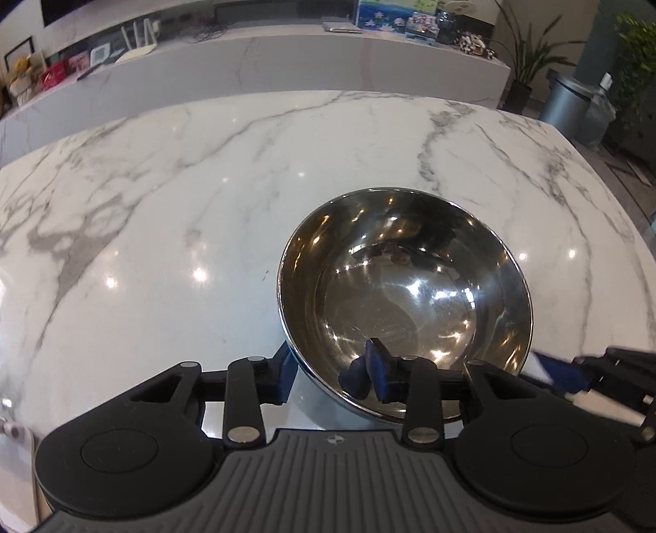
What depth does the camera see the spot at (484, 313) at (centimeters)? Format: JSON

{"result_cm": 15.7}

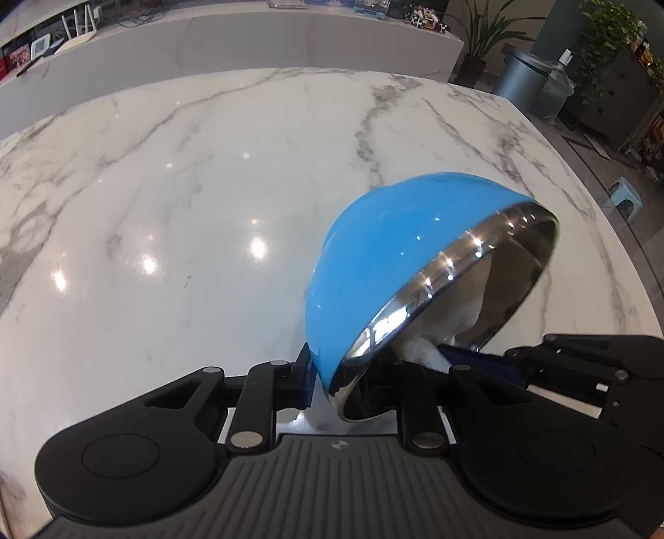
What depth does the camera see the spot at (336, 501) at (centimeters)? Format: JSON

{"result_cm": 4.3}

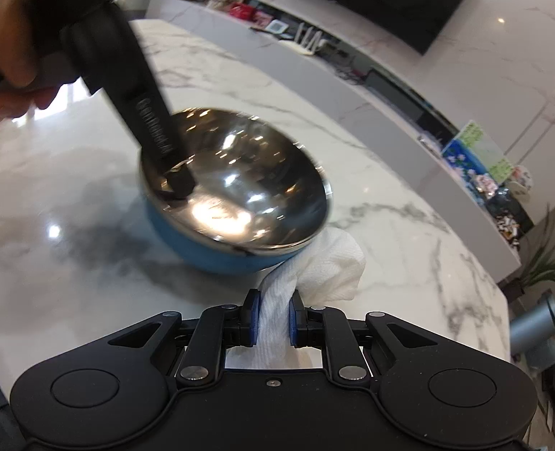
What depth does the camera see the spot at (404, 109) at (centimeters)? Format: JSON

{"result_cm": 141.5}

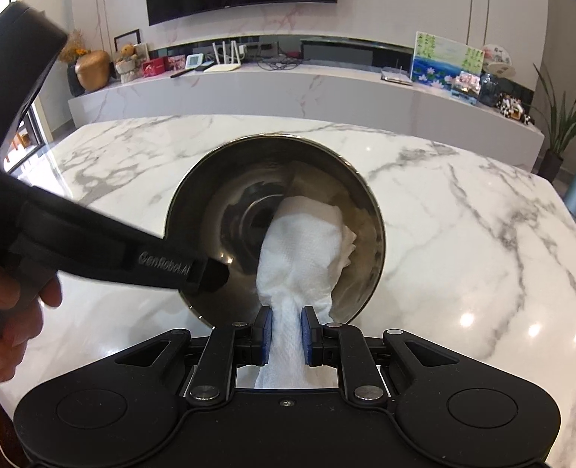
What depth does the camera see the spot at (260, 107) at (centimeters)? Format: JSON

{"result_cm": 140.5}

